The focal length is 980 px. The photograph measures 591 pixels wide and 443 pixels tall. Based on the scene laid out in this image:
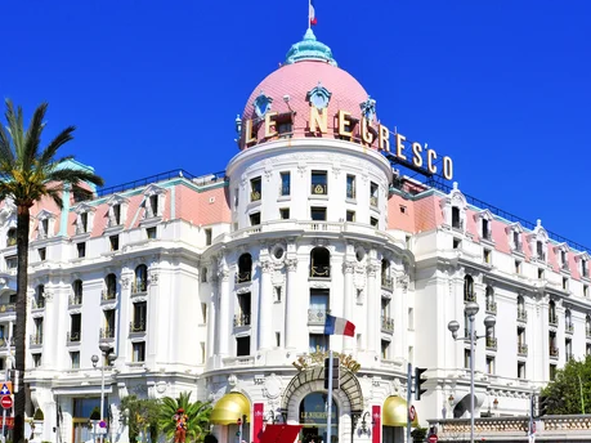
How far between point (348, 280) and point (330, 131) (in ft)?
35.5

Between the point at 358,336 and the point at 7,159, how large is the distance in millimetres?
29194

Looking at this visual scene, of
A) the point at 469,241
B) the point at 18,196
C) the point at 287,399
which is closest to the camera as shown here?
the point at 18,196

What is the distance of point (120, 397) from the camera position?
71456mm

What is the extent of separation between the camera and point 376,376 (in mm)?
66944

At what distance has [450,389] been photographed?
7202 centimetres

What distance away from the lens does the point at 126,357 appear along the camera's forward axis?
72.4 m

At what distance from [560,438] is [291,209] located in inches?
1184

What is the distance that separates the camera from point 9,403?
39.5 meters

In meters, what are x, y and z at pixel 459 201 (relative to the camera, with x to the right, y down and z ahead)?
(12.84, -1.57, 77.50)

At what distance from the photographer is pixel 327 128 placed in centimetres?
6971

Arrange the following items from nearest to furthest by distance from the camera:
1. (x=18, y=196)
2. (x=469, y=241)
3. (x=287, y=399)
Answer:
(x=18, y=196) → (x=287, y=399) → (x=469, y=241)

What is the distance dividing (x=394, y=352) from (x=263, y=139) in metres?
18.0

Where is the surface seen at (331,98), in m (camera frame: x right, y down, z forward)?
(2.62, -8.95, 71.68)

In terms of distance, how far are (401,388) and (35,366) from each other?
98.4 ft

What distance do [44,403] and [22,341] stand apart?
31.5 metres

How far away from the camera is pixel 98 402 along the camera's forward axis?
75199mm

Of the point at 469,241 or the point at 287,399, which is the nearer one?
the point at 287,399

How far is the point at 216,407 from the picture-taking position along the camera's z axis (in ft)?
216

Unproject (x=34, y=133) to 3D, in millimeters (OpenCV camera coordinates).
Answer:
(-12656, -4273, 47295)

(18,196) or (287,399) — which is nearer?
(18,196)

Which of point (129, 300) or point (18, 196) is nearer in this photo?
point (18, 196)

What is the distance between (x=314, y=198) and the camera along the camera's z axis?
68.5 metres
